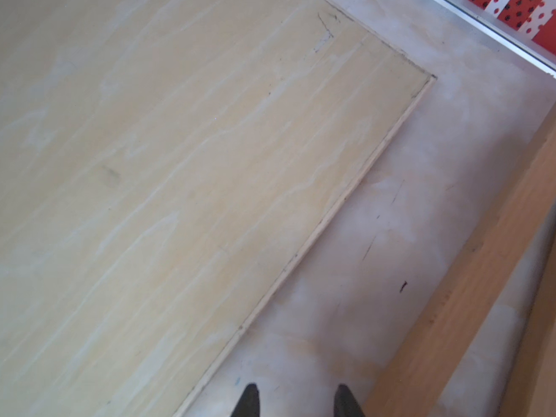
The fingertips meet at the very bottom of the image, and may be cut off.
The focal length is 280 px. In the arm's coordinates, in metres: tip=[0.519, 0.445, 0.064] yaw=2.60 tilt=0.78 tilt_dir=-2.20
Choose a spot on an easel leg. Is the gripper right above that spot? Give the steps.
Easel leg: at (496, 265)
Where the gripper would land: (283, 386)
Offset right in the picture ≈ 0.095 m
Offset up in the picture ≈ 0.051 m
Picture right, in the arm's axes = (cos(yaw), sin(yaw)) = (cos(2.60), sin(2.60)) = (-0.857, 0.516)
Picture up, in the arm's axes = (-sin(yaw), cos(yaw)) = (-0.516, -0.857)
Move = offset right × picture right + offset up × picture up = 0.095 × (-0.857, 0.516) + 0.051 × (-0.516, -0.857) = (-0.108, 0.005) m
New position = tip + move = (0.519, 0.445) + (-0.108, 0.005) = (0.411, 0.450) m
Length of the move = √((-0.108)² + 0.005²) = 0.108 m
Lined up (within 0.02 m)? 0.108 ≥ 0.02, so no
